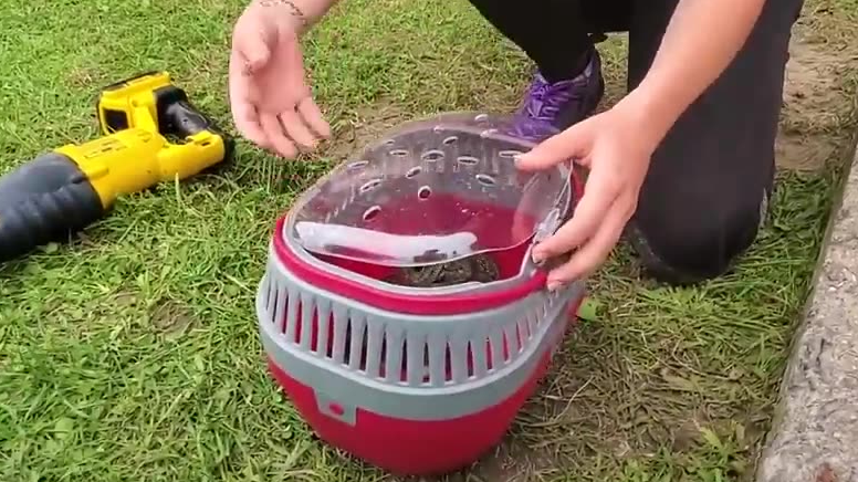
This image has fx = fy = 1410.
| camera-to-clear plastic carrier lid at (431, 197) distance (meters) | 1.32 |
